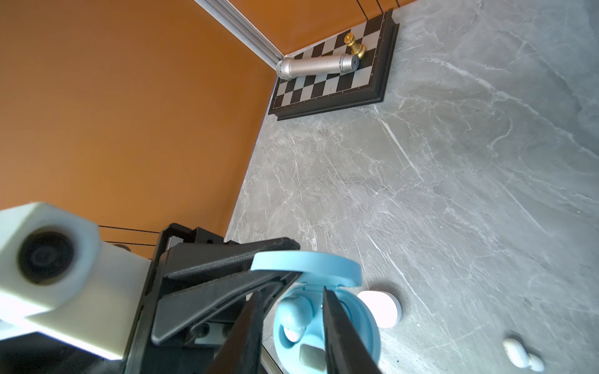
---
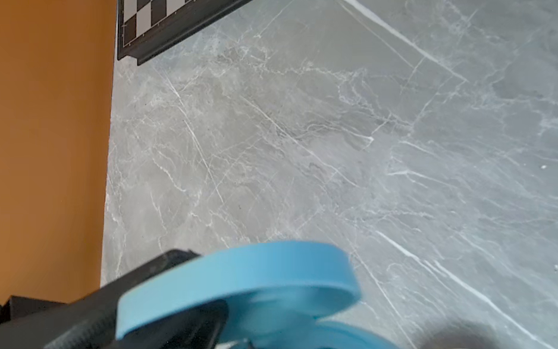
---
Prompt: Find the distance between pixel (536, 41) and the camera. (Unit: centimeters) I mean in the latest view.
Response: Approximately 29.7 cm.

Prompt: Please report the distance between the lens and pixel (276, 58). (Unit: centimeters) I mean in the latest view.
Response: Pixel (276, 58) sits about 41.3 cm away.

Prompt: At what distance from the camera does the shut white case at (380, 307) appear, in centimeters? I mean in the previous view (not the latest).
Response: 28.4 cm from the camera.

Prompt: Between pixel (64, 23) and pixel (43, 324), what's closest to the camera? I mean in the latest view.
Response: The closer one is pixel (43, 324).

